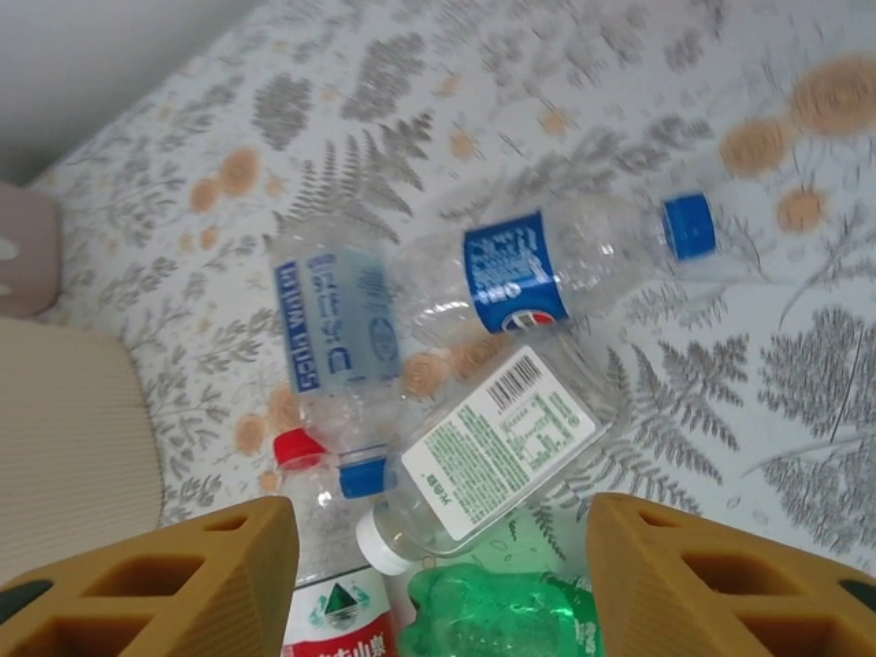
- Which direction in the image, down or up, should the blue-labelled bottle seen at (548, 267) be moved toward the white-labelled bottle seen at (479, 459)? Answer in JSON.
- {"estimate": "down"}
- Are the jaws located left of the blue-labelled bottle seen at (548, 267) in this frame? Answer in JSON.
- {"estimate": true}
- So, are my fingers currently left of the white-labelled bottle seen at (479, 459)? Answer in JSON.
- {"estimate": true}
